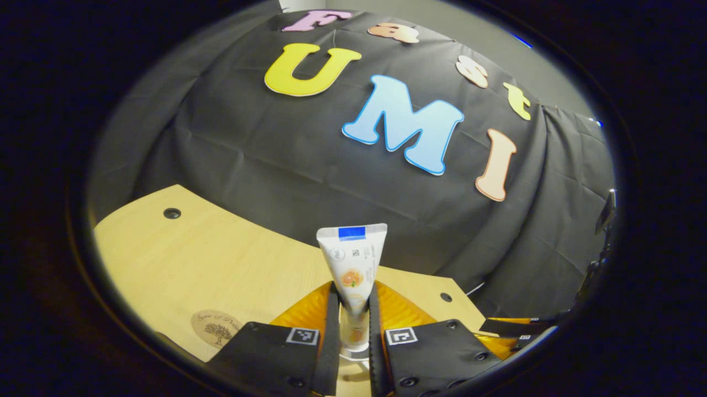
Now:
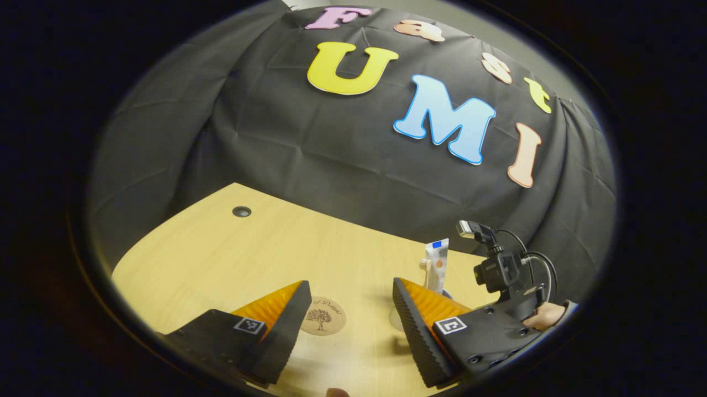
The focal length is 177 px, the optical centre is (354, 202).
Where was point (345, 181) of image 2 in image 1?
[284, 189]
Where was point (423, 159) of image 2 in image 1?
[374, 167]
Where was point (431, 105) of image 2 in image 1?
[387, 106]
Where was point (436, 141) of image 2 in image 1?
[390, 147]
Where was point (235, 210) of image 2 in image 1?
[167, 212]
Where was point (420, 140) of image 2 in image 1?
[371, 145]
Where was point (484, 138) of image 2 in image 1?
[448, 144]
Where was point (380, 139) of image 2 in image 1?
[326, 144]
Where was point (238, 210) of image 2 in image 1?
[170, 211]
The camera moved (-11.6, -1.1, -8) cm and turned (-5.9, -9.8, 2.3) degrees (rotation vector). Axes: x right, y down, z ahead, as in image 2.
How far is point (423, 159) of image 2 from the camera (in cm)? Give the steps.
Match in image 1: (374, 167)
Lens distortion: too large to triangulate
Depth by eye ≈ 67.1 cm
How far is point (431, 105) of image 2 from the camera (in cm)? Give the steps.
Match in image 1: (387, 106)
Lens distortion: too large to triangulate
Depth by eye ≈ 58.5 cm
